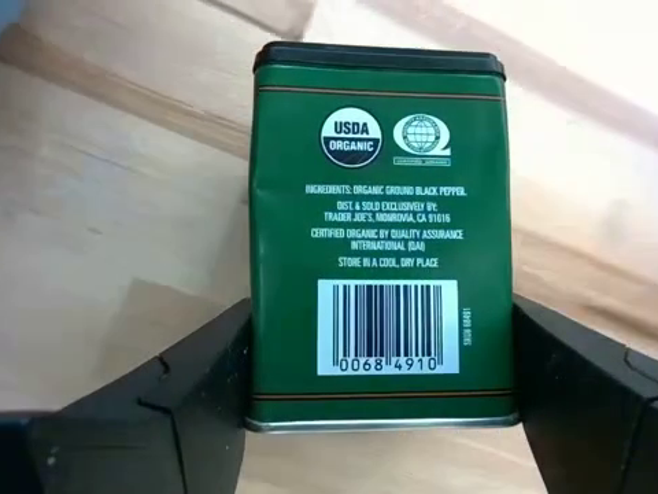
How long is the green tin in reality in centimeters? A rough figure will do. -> ~8 cm.
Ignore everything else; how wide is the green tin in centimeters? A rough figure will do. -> ~5 cm.
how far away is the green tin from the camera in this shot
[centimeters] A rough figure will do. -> ~9 cm.
